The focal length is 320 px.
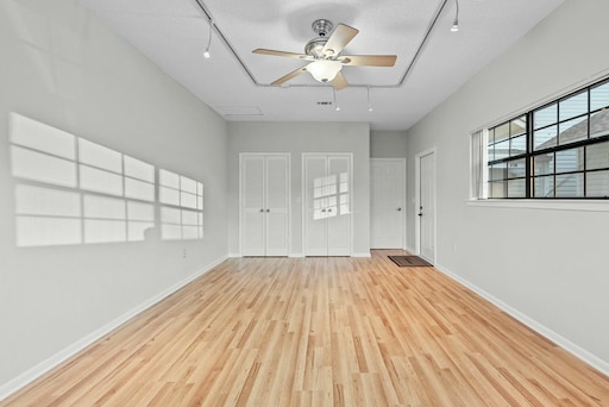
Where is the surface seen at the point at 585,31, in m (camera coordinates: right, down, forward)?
(2.03, -1.24, 2.12)

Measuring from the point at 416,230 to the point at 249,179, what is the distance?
3.54m

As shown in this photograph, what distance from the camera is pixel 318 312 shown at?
3229 mm

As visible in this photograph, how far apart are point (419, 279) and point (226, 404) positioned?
3.35 m

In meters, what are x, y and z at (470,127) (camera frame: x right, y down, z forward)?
(2.15, -0.98, 3.91)

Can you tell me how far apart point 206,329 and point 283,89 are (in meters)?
3.20

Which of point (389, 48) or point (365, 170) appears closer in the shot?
point (389, 48)

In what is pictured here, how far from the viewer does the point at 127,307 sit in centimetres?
318

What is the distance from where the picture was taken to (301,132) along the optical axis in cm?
631

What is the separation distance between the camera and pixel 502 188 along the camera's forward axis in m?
3.46

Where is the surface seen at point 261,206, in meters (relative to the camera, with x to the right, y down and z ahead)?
(-0.84, 0.06, 6.42)

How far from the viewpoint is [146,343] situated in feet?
8.69

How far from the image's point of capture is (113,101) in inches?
118

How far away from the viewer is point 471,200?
3873 mm

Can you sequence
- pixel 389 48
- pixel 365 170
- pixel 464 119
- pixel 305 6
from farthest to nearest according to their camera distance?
pixel 365 170
pixel 464 119
pixel 389 48
pixel 305 6

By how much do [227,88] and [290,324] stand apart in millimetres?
3226

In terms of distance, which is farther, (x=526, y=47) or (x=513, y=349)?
(x=526, y=47)

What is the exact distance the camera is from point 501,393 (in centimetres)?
180

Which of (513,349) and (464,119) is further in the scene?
(464,119)

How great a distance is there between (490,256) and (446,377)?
76.0 inches

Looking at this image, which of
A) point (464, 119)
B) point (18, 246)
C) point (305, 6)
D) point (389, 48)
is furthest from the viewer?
point (464, 119)

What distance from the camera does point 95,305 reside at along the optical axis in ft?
9.02

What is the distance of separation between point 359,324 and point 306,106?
3.63 m
